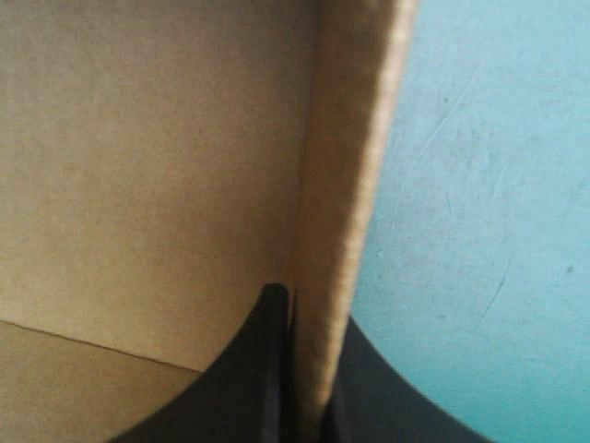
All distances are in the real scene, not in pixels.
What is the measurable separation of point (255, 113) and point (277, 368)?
105 millimetres

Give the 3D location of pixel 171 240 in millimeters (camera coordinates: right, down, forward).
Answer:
(-48, 16, 179)

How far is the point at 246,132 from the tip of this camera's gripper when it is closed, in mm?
75

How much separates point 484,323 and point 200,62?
0.203 meters

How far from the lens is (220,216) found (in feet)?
0.576

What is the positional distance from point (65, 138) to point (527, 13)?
237 millimetres

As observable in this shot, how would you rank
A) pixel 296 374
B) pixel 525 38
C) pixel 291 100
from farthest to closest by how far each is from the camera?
pixel 525 38
pixel 291 100
pixel 296 374

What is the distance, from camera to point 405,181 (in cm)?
25.0

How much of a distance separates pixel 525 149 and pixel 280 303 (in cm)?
19.9

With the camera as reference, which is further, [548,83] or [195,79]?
[548,83]

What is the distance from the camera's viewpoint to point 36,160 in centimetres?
17.5

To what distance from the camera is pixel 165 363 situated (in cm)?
19.3

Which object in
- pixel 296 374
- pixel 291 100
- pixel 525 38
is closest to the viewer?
pixel 296 374

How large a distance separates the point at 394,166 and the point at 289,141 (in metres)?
0.100

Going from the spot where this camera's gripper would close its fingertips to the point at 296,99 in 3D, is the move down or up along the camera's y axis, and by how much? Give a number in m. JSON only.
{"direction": "up", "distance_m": 0.068}

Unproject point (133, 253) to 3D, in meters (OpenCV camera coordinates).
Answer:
(-0.064, 0.021, 0.182)

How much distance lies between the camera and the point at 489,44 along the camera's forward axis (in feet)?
0.813

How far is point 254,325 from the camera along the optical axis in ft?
0.315

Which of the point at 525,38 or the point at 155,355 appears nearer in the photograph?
the point at 155,355

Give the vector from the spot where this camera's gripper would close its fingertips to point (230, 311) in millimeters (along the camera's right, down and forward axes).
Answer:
(-27, 13, 61)

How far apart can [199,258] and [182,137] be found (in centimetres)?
4.8

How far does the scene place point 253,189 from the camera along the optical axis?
0.172 m

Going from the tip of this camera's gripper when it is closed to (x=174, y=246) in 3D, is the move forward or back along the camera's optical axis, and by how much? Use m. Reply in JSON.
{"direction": "forward", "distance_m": 0.057}

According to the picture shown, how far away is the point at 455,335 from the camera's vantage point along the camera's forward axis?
0.254 metres

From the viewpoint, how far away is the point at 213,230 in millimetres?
177

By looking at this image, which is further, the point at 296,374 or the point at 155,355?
the point at 155,355

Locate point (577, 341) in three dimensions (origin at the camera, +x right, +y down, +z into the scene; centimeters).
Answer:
(15.6, 7.8, 25.3)
